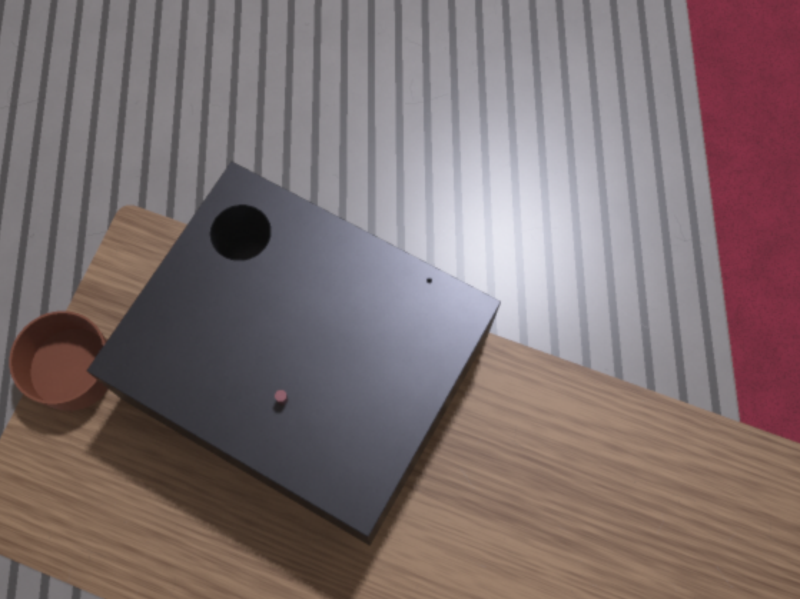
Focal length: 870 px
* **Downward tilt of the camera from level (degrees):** 70
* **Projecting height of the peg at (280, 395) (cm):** 1.0
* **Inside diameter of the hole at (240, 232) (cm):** 4.1
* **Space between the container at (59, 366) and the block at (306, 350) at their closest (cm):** 0.9
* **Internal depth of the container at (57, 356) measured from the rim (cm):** 2.9
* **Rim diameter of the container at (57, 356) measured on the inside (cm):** 6.4
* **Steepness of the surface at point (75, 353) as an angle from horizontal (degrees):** 0
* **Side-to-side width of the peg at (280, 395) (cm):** 0.7
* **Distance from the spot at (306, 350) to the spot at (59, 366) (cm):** 20.0
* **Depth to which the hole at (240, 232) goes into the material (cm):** 4.9
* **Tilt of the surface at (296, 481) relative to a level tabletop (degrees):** 0
